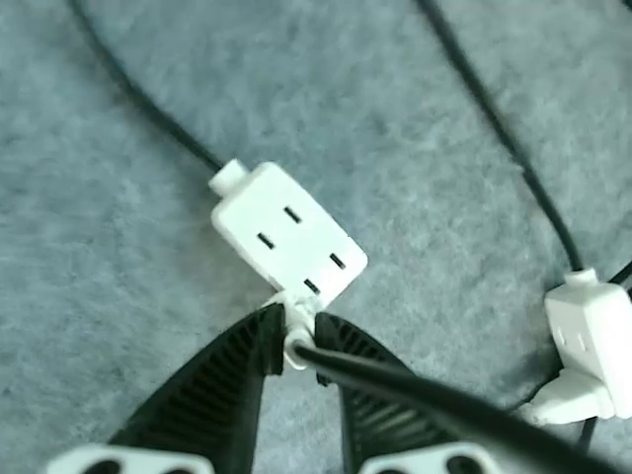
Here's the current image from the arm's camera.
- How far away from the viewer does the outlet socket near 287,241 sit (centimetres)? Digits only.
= 14.6
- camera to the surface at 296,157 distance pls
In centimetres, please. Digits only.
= 15.7
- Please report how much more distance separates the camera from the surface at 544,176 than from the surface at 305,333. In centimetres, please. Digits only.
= 5.9
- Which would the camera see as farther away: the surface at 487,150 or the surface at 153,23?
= surface at 487,150
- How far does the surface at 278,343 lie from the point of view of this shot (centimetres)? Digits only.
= 12.1
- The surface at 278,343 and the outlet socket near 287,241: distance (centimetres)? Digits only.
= 3.7
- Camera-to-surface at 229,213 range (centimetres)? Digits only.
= 14.1
